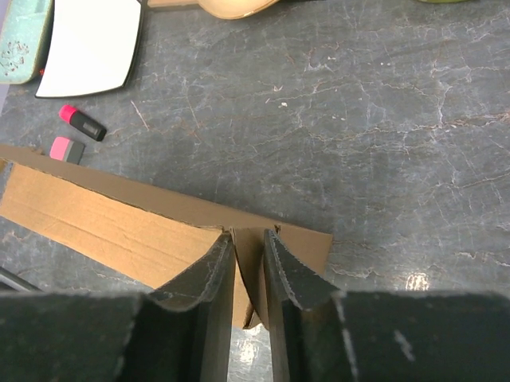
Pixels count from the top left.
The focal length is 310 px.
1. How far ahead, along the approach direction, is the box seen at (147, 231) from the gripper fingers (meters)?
Looking down the gripper's axis, the fingertips are behind the box seen at (147, 231) by 0.035m.
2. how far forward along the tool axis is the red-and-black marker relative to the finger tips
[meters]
Moving straight along its axis, the tool tip reaches the level of the red-and-black marker after 0.316m.
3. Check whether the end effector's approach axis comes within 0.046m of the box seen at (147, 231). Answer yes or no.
No.
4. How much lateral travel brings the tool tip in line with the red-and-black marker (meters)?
Compared with the fingertips, the red-and-black marker sits off to the side by 0.251m to the left.
